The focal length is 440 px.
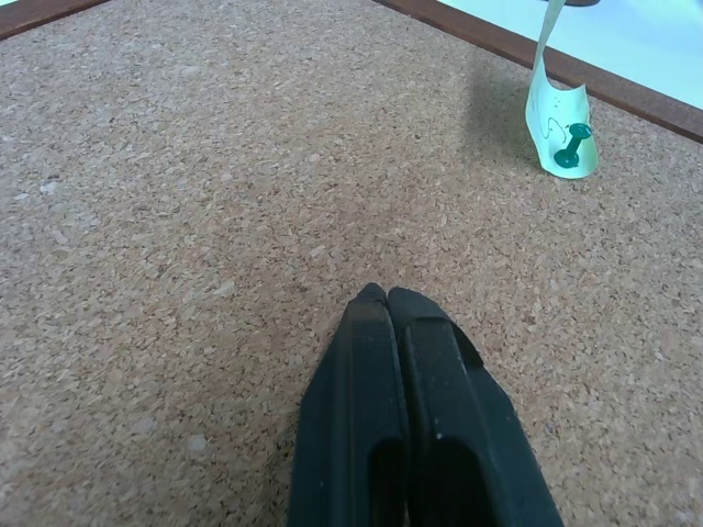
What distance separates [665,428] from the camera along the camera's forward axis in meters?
0.094

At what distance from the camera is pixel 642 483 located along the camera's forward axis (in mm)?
87

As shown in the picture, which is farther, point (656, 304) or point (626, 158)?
point (626, 158)

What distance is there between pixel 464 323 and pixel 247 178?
2.90 inches

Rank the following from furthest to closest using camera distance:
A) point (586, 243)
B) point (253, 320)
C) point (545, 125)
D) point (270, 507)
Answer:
point (545, 125)
point (586, 243)
point (253, 320)
point (270, 507)

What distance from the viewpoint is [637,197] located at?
0.451 ft

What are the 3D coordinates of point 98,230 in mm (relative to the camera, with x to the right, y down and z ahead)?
(-66, -9, 112)

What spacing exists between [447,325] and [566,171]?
8.9 cm

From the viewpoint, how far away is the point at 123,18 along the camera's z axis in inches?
6.79

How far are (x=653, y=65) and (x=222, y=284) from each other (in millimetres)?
234

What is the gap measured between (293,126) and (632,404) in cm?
12.2

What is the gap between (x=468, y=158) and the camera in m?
0.141

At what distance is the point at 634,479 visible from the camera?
0.088 m

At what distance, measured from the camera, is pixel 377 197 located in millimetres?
127

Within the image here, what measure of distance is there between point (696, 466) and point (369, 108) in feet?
0.438

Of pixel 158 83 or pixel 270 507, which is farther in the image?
pixel 158 83

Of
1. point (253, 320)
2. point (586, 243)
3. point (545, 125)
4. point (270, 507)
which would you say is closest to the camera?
point (270, 507)

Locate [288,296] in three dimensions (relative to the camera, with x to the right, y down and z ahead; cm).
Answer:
(-1.5, 0.8, 10.6)

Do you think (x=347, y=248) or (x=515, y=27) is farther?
(x=515, y=27)

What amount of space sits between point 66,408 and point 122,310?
2.3 centimetres

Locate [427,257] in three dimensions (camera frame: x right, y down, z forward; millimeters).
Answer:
(21, -2, 116)

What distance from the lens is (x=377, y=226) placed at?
0.121m

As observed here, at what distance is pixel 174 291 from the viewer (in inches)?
4.09
